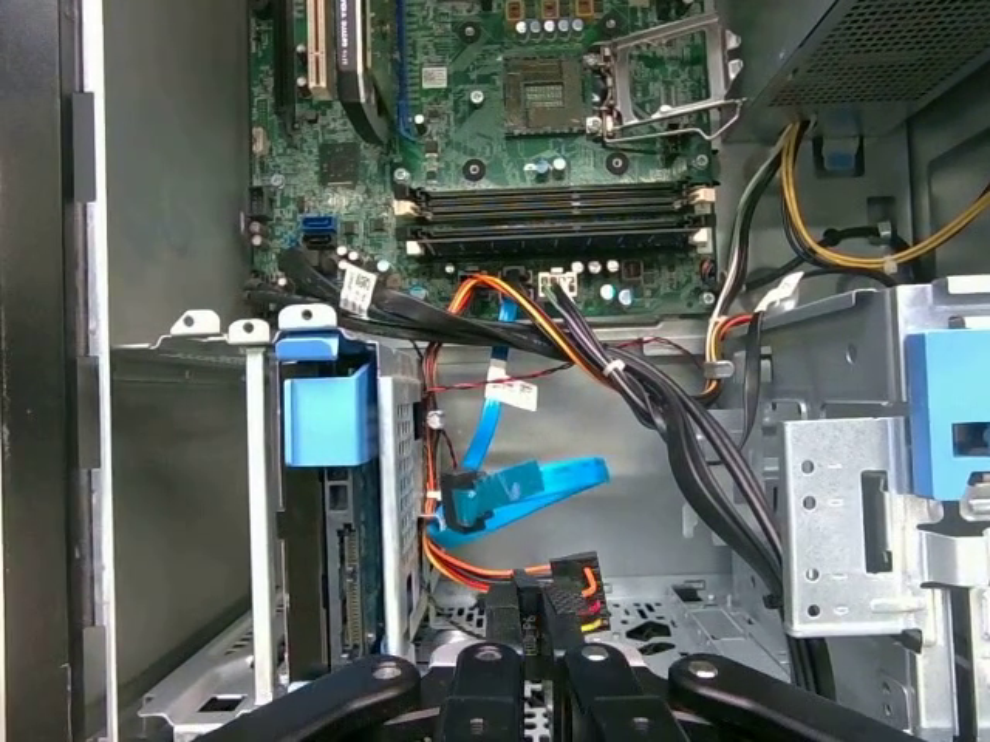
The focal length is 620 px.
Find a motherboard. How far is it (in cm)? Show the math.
Location: (430, 150)
Edge pixels: (252, 160), (715, 160)
Size in the image = 715 - 252 = 463 px
Actual size: about 24.4 cm
Distance = focal length * actual size / size in the image = 620 * 24.4 / 463 = 32.7 cm
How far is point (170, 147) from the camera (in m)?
0.244
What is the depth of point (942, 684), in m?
0.170
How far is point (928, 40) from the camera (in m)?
0.240
